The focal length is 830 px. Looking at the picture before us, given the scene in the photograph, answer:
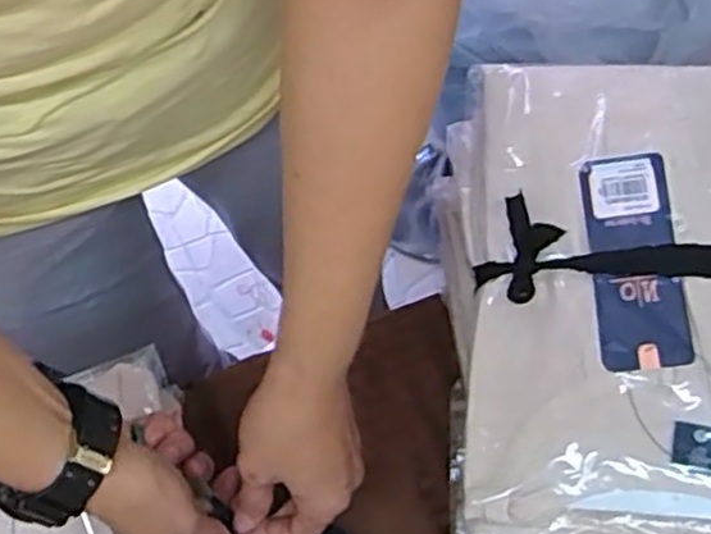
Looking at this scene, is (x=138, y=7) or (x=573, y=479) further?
(x=573, y=479)

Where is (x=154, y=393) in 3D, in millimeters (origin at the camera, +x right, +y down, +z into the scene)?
(-134, 84, 564)

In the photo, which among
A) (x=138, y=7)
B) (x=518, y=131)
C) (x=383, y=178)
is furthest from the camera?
(x=518, y=131)

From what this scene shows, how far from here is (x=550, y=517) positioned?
42.3 centimetres

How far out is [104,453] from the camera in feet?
1.406

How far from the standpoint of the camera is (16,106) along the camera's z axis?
1.228ft

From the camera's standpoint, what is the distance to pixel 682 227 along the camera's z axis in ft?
1.445

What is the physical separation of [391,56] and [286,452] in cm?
22.7

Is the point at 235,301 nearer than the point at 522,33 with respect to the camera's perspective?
No

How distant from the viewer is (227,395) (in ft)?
1.996

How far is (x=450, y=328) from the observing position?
593mm

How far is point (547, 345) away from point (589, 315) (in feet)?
0.091

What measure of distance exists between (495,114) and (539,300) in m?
0.118

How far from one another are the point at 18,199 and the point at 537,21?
0.435m

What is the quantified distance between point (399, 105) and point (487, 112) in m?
0.151

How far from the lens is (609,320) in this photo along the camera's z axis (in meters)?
0.443

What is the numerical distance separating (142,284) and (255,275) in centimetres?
60.6

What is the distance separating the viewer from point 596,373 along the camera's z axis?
17.16 inches

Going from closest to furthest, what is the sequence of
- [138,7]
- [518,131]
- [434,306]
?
[138,7] < [518,131] < [434,306]

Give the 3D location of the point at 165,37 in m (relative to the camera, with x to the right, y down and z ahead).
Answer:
(-0.087, -0.106, 0.379)

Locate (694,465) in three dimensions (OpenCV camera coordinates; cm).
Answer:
(16.6, 9.6, 40.7)

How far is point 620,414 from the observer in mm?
425

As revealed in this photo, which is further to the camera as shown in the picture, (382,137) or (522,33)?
(522,33)
